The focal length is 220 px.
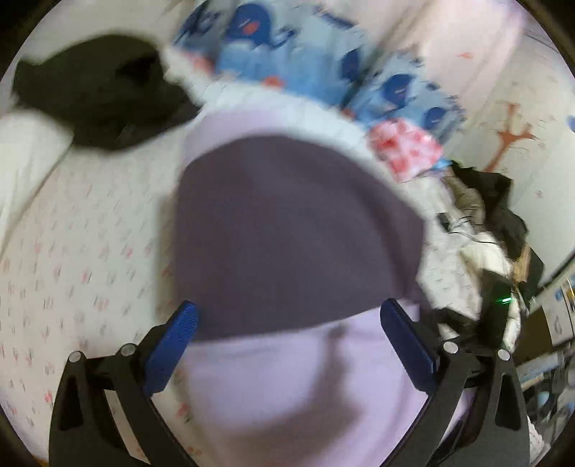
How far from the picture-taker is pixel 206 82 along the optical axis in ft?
2.150

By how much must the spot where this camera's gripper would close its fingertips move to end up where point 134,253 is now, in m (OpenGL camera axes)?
(-0.196, 0.019, -0.105)

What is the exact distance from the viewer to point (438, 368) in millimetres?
56

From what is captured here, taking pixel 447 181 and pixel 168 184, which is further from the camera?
pixel 447 181

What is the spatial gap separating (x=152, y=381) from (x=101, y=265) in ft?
0.779

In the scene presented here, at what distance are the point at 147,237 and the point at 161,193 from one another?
0.304 ft

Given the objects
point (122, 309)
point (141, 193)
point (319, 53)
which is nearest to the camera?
point (122, 309)

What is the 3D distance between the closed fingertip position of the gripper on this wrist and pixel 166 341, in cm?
7.6

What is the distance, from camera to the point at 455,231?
0.671 meters

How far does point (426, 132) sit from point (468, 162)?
19.33 inches

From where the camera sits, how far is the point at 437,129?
3.447 feet

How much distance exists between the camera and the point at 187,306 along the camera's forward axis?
100mm

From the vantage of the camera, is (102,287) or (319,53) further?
(319,53)

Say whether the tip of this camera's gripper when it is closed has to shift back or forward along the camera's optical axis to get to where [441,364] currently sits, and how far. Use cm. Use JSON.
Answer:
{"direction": "back", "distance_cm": 7.4}

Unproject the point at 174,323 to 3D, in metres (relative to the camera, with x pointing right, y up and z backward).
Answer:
(-0.050, -0.036, -0.084)

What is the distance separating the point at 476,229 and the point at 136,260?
111.6 centimetres

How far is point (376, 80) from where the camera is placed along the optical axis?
742 mm

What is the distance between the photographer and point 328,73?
819 millimetres

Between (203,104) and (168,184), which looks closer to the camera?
(168,184)

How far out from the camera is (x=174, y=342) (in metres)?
0.079

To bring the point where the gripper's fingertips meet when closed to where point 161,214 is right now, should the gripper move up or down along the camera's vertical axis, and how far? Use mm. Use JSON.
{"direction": "up", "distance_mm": 74}

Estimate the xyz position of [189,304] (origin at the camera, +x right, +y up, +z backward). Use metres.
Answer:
(-0.050, -0.032, -0.102)

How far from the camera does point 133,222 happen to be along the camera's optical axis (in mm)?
263

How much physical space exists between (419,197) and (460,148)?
1044 mm

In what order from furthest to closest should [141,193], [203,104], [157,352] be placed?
[203,104] → [141,193] → [157,352]

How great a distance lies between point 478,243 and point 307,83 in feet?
3.204

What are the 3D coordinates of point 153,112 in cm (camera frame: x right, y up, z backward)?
(-29.5, 28.3, -36.1)
